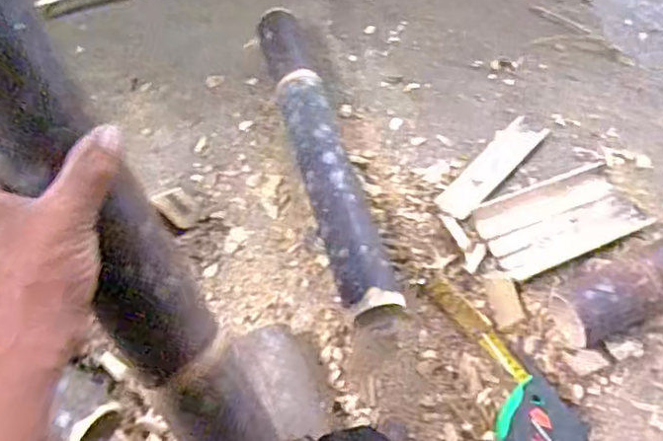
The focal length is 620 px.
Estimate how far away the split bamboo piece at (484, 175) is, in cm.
82.6
